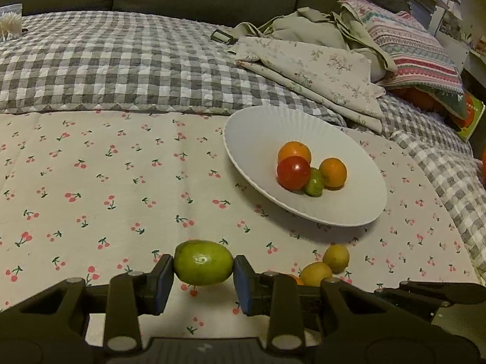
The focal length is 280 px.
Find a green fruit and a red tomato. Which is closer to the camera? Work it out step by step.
Green fruit: pixel (202, 262), depth ≈ 14.5 cm
Red tomato: pixel (294, 169), depth ≈ 28.9 cm
Comparison: 14.5 < 28.9
Answer: green fruit
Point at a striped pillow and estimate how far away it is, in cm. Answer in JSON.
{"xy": [426, 67], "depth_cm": 48.2}
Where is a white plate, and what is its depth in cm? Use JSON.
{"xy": [256, 132], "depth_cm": 35.1}
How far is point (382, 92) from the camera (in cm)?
51.1
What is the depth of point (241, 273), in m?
0.128
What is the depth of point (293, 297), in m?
0.084
